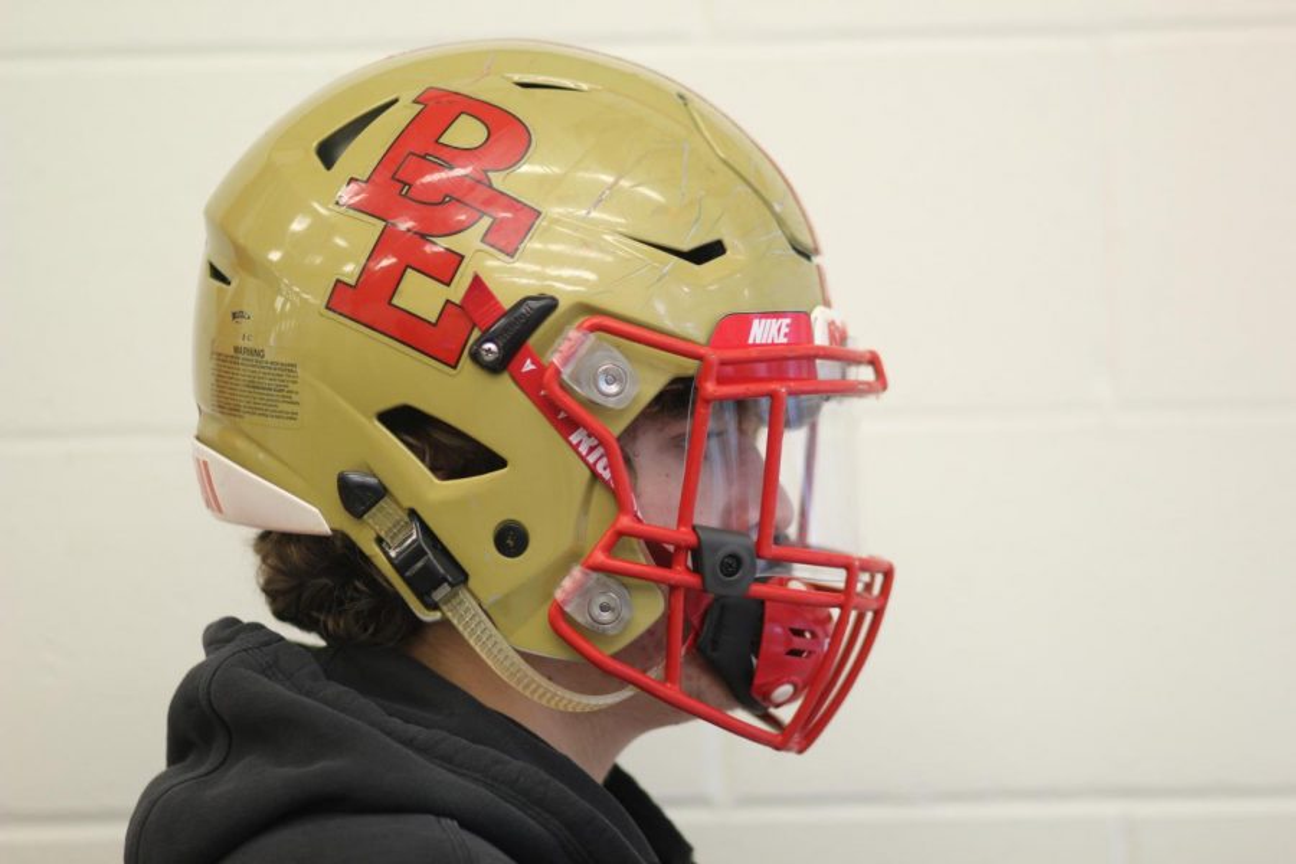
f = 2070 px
Q: I want to know how far the red be logo is from the camera. Give it in inches. Just the number.
A: 37.9
Q: the depth at the chin strap buckle, in inches? Just the number.
A: 37.8
Q: How distant is the football helmet at pixel <558, 372> from the chin strap at pixel <455, 592>, in inches? Just the number.
A: 4.5
Q: So how far away from us is the face mask bar at pixel <776, 594> in this picture, in inches? Just the number.
A: 38.2
Q: How far do you reckon the red be logo at pixel <431, 212> is from pixel <696, 15>, in inches? Just the number.
A: 15.7
Q: From the camera, how far is the chin strap at pixel <455, 592>, in inches? Just the number.
A: 38.1
Q: Compute the depth of the football helmet in camera coordinates. Give it in inches. Just the number.
A: 37.5
